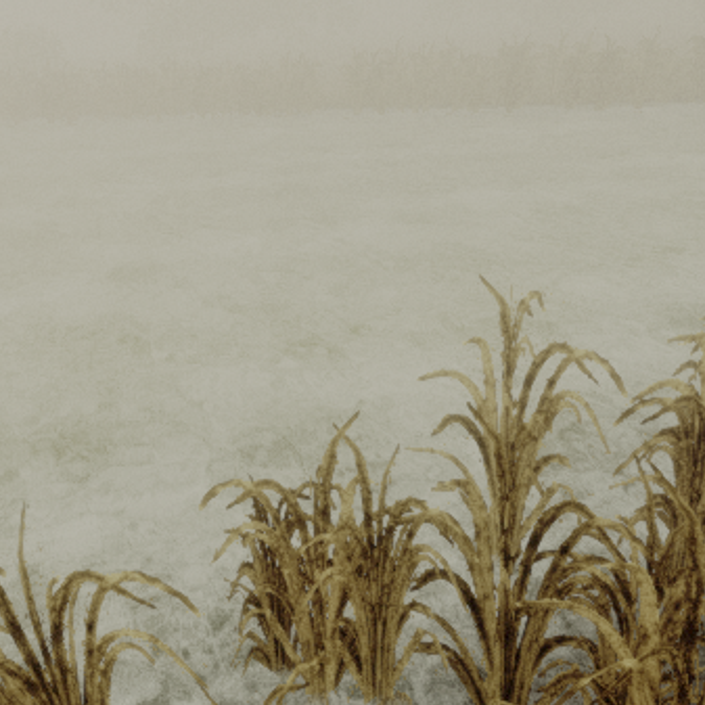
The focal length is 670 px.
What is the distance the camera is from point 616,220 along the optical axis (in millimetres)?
12816

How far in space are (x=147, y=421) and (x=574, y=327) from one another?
5240 millimetres

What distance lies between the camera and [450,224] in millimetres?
13079

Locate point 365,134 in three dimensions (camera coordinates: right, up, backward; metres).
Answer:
(0.23, 6.40, -20.53)

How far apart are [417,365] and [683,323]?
326 centimetres

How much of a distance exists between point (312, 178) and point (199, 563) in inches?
513

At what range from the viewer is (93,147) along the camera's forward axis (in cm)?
2031

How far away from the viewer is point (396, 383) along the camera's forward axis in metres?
7.38

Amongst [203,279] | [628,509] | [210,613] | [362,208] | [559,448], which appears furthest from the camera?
[362,208]

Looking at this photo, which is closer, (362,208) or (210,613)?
(210,613)

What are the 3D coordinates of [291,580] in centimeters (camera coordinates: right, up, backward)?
(-31, -112, -322)

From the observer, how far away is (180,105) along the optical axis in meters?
24.3

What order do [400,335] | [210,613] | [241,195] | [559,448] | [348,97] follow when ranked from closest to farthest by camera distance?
[210,613] → [559,448] → [400,335] → [241,195] → [348,97]

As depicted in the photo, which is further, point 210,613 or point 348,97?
point 348,97

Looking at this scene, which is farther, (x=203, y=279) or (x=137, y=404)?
(x=203, y=279)

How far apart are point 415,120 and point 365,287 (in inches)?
534

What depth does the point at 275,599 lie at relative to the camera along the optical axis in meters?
3.53

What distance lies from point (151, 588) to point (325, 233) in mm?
9244

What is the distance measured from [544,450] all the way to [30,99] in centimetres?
2658

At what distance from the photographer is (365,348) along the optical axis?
8.22 meters

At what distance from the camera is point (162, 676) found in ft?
12.4

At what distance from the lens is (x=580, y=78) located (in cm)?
2153
